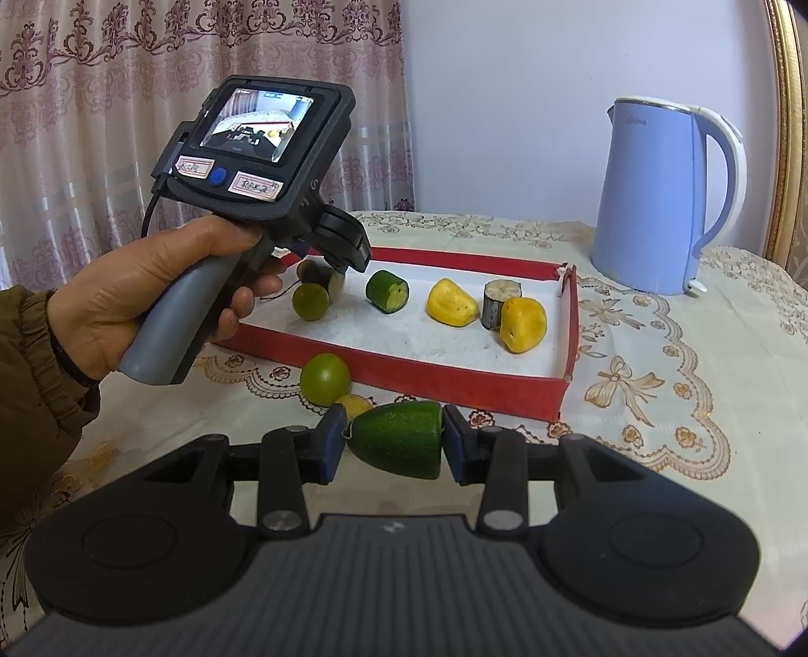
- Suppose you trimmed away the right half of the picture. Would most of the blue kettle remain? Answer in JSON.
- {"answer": "no"}
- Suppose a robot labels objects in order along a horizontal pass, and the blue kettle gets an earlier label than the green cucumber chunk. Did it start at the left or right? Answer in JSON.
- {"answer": "right"}
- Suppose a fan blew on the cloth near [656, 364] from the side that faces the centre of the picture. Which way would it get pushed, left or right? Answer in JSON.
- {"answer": "right"}
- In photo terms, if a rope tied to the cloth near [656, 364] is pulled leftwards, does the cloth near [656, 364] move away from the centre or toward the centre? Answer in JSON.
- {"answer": "toward the centre"}
